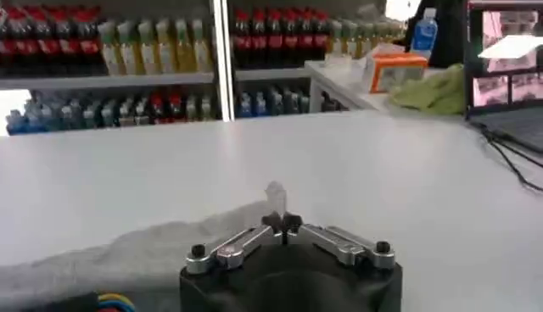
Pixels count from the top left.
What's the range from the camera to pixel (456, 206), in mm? Somewhere near 340 mm.
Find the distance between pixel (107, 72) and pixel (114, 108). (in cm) Around 17.5 cm, point to point.
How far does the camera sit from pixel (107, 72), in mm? Around 1160 mm.
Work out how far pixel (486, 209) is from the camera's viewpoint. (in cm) Around 33.6 cm.
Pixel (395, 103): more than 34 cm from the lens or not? Yes.
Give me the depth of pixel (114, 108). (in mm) Maybe 1274 mm.
